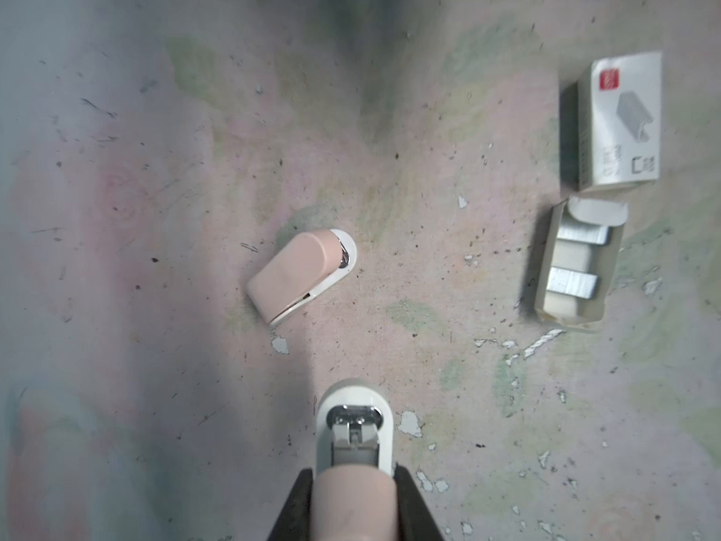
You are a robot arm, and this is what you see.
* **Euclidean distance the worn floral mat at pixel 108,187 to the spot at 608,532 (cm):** 37.4
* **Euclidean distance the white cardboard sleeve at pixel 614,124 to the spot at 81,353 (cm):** 34.8
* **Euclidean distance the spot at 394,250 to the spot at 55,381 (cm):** 26.1
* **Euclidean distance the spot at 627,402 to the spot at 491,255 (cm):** 10.9
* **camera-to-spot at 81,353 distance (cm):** 21.6
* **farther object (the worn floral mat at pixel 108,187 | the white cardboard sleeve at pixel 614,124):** worn floral mat
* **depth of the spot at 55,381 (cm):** 21.9
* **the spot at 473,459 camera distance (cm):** 18.7
